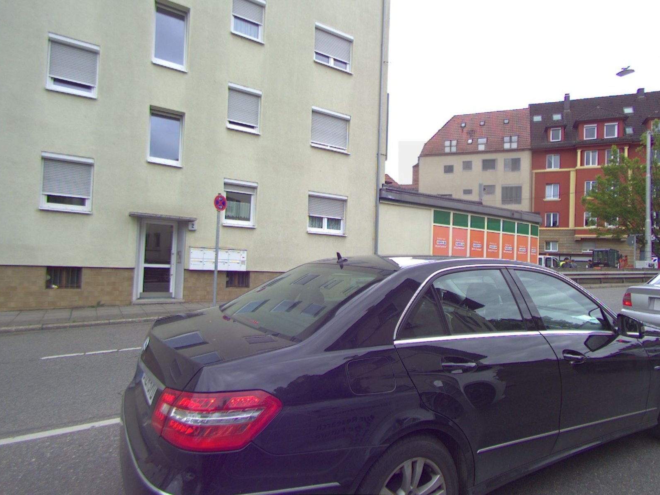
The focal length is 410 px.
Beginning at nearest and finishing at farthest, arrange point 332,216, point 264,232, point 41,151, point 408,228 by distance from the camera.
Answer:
point 41,151 < point 264,232 < point 332,216 < point 408,228

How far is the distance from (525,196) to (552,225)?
14.7 feet

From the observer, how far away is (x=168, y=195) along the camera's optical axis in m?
11.8

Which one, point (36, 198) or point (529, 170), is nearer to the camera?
point (36, 198)

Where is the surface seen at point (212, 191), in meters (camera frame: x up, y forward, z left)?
(1.64, 12.43, 3.56)

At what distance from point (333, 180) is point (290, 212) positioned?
6.91ft

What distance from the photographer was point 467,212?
1848cm

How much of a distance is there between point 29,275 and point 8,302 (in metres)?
0.73

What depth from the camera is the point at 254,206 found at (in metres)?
13.2

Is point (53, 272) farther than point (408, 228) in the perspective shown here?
No

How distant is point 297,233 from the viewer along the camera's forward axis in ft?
45.7

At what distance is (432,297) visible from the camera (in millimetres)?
3505

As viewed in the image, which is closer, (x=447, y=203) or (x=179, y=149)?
(x=179, y=149)

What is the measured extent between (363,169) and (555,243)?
4009 cm

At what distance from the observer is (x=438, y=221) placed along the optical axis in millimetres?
17476

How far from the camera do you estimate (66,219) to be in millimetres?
10537

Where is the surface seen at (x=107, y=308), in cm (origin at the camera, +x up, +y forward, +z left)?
(-147, 1026, 553)

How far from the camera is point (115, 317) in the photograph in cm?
915

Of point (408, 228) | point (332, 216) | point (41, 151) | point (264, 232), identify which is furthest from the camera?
point (408, 228)

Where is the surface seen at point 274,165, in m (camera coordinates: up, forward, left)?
(2.58, 13.45, 1.83)

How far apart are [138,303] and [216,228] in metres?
3.01

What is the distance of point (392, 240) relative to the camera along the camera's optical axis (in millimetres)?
16233

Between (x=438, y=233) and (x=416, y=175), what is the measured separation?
1461 inches
